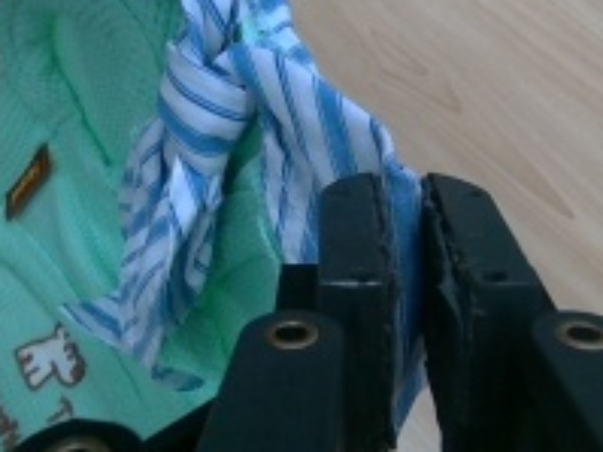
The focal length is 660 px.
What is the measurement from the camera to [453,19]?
33.4 centimetres

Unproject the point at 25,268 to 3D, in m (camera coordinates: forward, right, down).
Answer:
(0.245, -0.099, 0.015)

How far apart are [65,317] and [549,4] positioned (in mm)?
289

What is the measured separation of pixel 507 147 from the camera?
0.301m

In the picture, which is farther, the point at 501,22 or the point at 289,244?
the point at 501,22

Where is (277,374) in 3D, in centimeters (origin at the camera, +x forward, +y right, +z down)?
(6.3, -0.2, 1.4)

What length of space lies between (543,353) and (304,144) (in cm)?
4.9

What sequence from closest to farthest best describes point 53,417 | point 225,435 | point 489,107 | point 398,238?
point 225,435
point 398,238
point 53,417
point 489,107

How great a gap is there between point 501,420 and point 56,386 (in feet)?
0.623

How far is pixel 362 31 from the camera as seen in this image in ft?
1.060

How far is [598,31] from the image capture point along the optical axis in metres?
0.342

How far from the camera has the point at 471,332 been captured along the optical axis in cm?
7.2

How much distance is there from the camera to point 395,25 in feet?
1.073

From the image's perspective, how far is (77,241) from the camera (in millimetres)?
237

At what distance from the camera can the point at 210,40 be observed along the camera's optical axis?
0.108 meters

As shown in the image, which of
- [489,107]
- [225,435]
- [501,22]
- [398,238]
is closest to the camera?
[225,435]

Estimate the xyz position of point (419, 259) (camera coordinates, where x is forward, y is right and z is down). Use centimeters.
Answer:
(9.1, 1.6, 0.5)

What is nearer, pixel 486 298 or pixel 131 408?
pixel 486 298

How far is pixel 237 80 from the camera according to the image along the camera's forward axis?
105mm

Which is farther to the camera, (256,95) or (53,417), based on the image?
(53,417)

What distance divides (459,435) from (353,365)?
0.050ft

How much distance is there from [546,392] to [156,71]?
0.106 meters
